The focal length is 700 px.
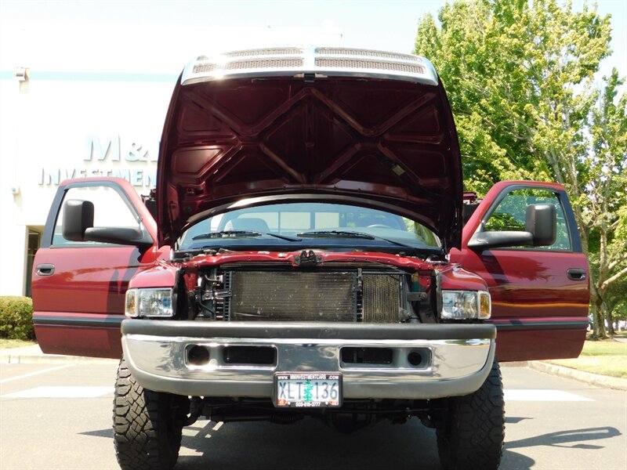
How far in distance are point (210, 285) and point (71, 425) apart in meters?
2.93

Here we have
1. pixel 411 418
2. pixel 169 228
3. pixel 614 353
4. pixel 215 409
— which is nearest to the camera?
pixel 215 409

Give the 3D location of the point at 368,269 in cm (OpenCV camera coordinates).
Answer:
(30, 19, 385)

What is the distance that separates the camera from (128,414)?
12.6ft

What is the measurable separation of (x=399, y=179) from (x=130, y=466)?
2.53 metres

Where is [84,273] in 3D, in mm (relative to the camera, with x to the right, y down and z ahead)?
(-1678, 284, 5113)

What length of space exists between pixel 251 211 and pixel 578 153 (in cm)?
1570

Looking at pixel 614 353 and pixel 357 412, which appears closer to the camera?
pixel 357 412

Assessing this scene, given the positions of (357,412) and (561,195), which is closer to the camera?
(357,412)

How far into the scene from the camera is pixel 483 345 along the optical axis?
3.55 meters

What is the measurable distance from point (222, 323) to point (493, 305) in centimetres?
233

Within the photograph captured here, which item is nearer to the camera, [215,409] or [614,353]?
[215,409]

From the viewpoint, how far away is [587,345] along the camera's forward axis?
17219mm

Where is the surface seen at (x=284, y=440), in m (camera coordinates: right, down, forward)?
(-0.22, 1.61, 5.48)

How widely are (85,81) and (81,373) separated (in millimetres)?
12565

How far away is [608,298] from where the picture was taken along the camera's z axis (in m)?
46.8

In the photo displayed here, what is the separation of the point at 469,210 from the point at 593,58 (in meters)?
13.1

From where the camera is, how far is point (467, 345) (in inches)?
138

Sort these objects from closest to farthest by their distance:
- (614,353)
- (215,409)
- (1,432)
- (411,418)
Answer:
(215,409)
(1,432)
(411,418)
(614,353)

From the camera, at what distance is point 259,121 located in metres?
4.59

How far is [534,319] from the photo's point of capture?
5.05 meters

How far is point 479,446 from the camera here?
12.8 feet

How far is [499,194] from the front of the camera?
548 centimetres
